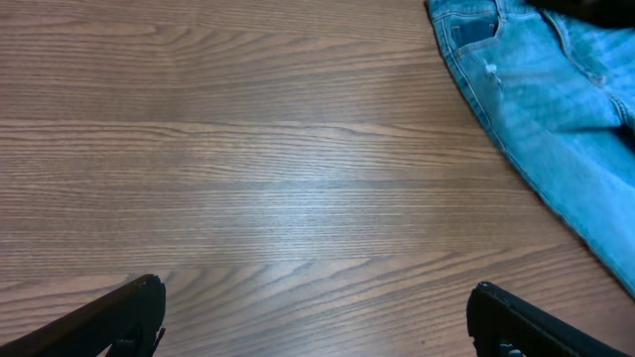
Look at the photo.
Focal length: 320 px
Q: camera to pixel (483, 114) distance pls
A: 9 cm
B: 4 cm
C: 20 cm
D: 44 cm
A: D: 44 cm
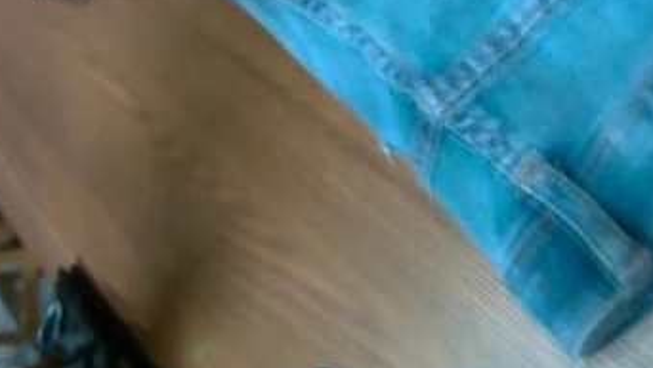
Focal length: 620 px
Q: camera to pixel (46, 18) distance pls
A: 59 cm
B: 37 cm
C: 23 cm
A: A: 59 cm
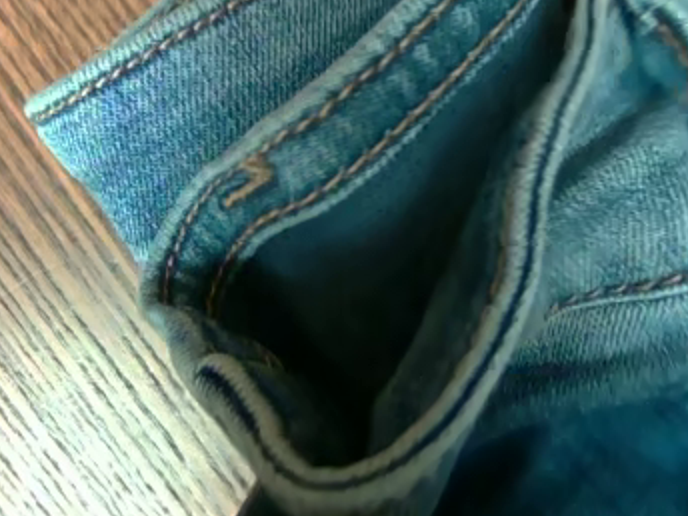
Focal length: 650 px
Q: camera to pixel (111, 273) distance pls
A: 3 cm
B: 13 cm
C: 8 cm
D: 5 cm
A: B: 13 cm
